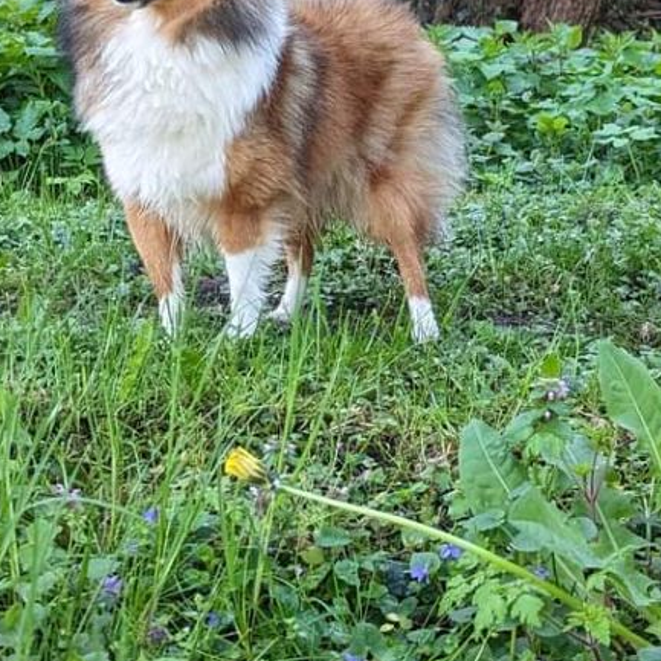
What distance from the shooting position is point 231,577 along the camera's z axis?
2462 millimetres

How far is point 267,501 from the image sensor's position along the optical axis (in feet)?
8.75

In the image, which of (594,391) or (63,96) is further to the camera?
(63,96)

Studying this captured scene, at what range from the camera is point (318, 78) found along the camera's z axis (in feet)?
14.1

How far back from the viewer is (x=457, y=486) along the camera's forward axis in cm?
274

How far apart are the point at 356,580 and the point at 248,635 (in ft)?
0.90

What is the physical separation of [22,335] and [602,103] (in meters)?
4.01

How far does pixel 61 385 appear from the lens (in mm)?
3036

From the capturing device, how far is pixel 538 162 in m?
6.16

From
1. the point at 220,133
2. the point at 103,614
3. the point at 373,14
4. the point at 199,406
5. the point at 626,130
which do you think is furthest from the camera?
the point at 626,130

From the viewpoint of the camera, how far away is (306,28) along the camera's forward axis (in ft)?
14.6

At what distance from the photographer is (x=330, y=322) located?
411cm

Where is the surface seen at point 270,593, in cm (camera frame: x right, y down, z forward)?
(-11, 46, 253)

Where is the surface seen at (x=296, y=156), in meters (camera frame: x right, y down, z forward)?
(-0.10, -0.51, 4.16)

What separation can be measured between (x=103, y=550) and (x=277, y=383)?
0.83m

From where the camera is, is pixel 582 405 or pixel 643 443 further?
pixel 582 405

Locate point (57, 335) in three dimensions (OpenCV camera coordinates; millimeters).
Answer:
(-629, 10, 3255)

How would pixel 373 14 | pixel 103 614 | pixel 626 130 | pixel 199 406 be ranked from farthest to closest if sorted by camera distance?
pixel 626 130 > pixel 373 14 > pixel 199 406 > pixel 103 614

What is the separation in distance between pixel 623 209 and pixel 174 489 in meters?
2.77

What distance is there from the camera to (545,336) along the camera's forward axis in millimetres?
3884

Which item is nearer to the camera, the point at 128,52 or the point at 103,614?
the point at 103,614

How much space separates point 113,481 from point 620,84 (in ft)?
15.3

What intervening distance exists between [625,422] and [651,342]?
1.33 m
